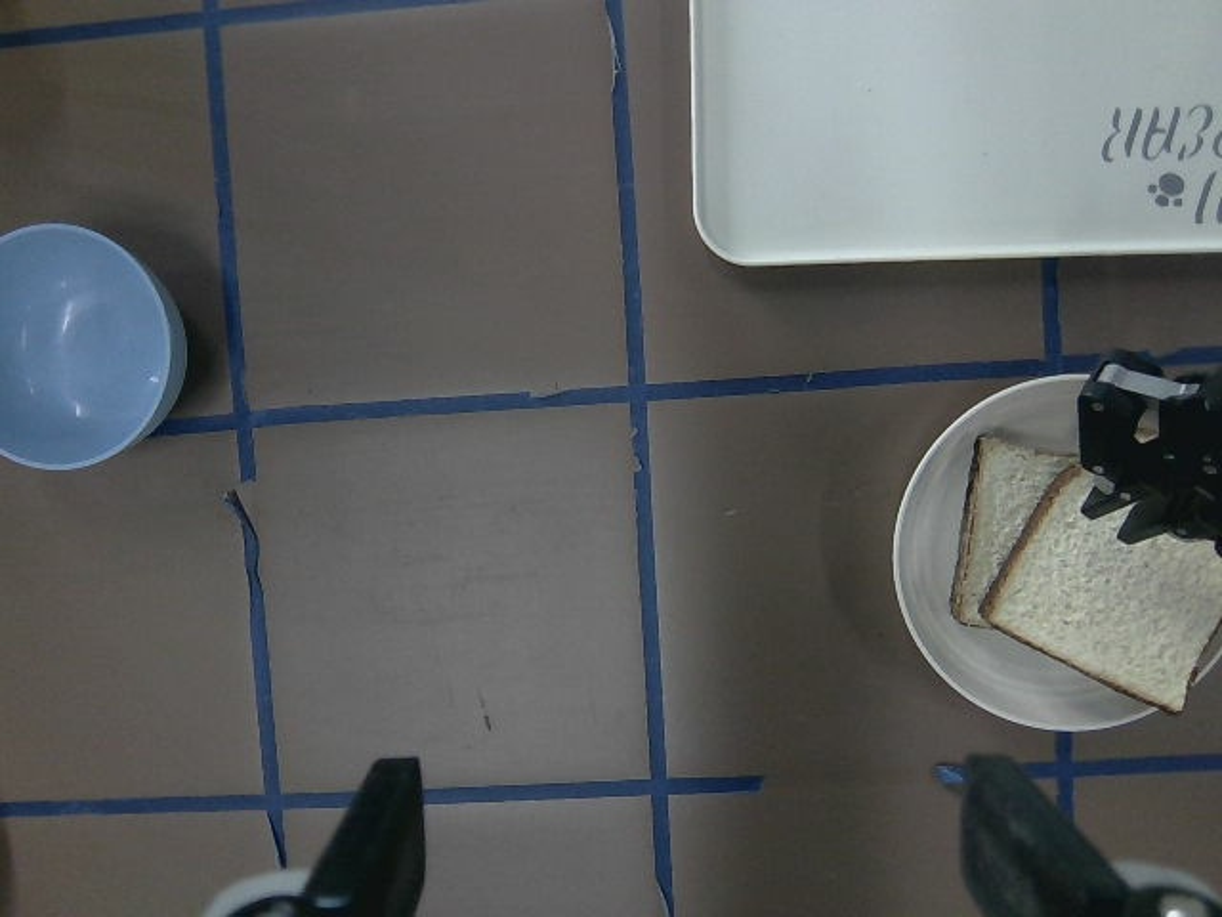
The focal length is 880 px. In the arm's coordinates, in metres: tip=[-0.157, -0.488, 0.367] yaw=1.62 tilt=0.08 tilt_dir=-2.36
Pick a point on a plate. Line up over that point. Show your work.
Plate: pixel (999, 673)
Going straight down, the gripper lands at: (669, 527)
Offset right in the picture ≈ 0.193 m
Offset up in the picture ≈ -0.087 m
Picture right, in the arm's axes = (cos(yaw), sin(yaw)) = (cos(1.62), sin(1.62)) = (-0.049, 0.999)
Picture up, in the arm's axes = (-sin(yaw), cos(yaw)) = (-0.999, -0.049)
Move = offset right * picture right + offset up * picture up = 0.193 * (-0.049, 0.999) + (-0.087) * (-0.999, -0.049) = (0.077, 0.197) m
Goal = tip + move = (-0.157, -0.488) + (0.077, 0.197) = (-0.080, -0.291) m
Length of the move = sqrt(0.077^2 + 0.197^2) = 0.212 m
Already lined up (within 0.02 m)? 0.212 >= 0.02, so no
